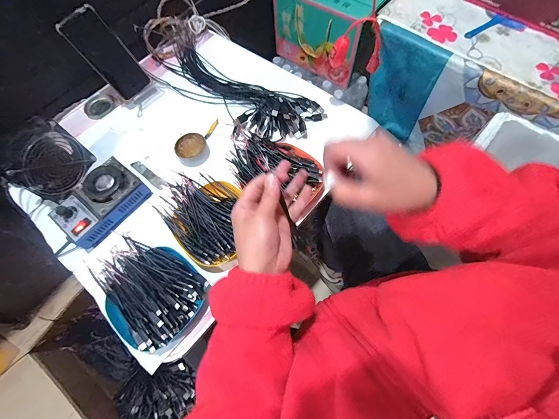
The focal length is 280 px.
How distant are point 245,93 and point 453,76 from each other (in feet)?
1.568

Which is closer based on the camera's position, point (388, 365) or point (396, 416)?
point (396, 416)

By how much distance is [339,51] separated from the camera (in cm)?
48.9

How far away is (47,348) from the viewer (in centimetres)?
68.7

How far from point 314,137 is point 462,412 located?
479 millimetres

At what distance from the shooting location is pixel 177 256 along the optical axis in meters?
0.453

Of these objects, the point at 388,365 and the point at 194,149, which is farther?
the point at 194,149

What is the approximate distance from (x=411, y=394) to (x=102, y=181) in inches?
21.23

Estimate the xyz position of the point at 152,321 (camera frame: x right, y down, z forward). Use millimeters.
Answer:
(-186, 164, 402)

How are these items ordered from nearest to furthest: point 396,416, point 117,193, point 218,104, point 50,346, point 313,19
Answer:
1. point 396,416
2. point 117,193
3. point 218,104
4. point 50,346
5. point 313,19

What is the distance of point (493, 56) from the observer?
1.977 feet

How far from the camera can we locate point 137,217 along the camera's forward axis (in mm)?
474

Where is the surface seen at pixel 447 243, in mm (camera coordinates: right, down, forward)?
(179, 36, 293)

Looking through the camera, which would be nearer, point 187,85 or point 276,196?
point 276,196

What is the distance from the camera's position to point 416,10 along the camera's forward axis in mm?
675

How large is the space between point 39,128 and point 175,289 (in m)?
0.392

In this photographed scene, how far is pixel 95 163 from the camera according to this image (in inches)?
22.20

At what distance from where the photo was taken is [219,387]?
295 mm

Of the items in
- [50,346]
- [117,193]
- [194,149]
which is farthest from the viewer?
[50,346]

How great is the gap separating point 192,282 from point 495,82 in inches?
28.37

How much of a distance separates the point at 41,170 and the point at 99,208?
0.130 metres

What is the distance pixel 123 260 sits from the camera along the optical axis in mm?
440

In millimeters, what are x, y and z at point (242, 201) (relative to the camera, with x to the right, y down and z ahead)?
(-44, -10, 334)
